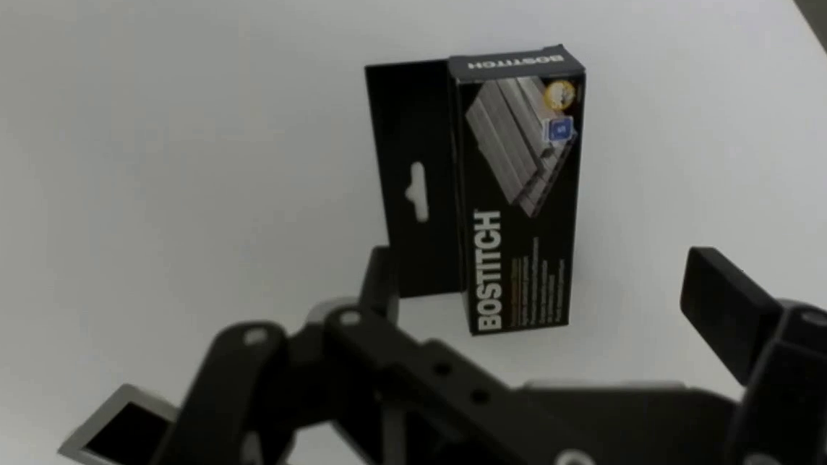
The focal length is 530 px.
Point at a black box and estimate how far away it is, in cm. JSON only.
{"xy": [475, 115], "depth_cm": 17.1}
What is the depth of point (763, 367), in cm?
9.2
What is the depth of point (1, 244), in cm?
22.1
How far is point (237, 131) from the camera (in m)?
0.201
